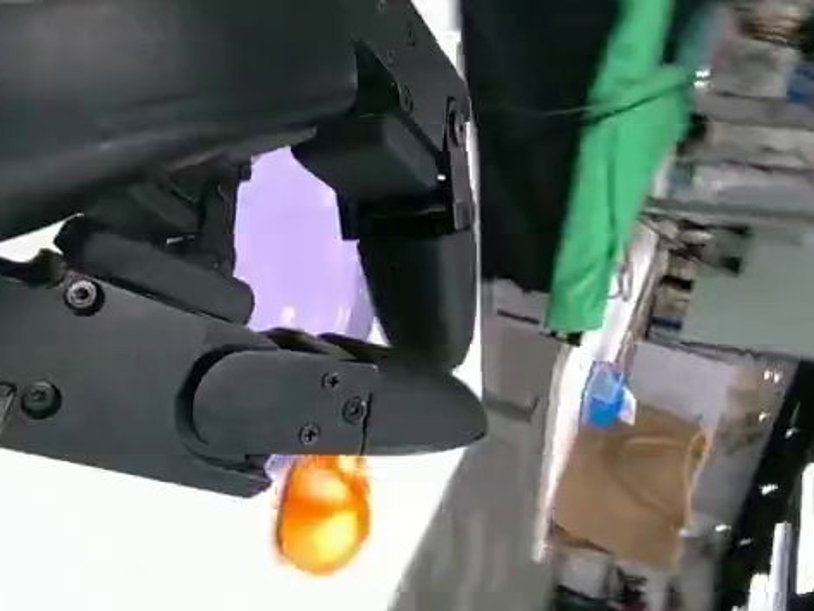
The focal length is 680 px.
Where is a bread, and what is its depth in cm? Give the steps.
Pixel: (320, 513)
Edge pixels: (276, 516), (372, 516)
Apparent size = 372 - 276 = 96 px
Real size: about 7.0 cm
Distance = focal length * real size / apparent size = 680 * 7.0 / 96 = 49.6 cm
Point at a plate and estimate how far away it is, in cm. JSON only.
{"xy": [300, 246], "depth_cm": 41.0}
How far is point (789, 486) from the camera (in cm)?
457.8
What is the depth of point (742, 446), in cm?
512.5
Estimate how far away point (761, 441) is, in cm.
510.1
